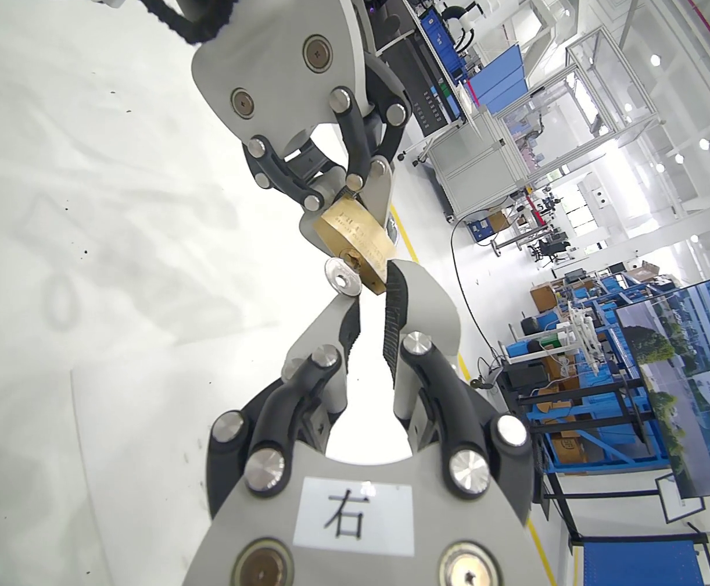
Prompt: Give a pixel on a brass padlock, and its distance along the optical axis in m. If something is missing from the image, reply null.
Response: column 355, row 239, 0.131 m

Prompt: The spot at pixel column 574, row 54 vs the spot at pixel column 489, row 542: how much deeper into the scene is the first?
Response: 2.207 m

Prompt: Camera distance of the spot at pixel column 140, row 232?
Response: 0.229 m

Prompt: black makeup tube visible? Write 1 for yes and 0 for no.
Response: 0

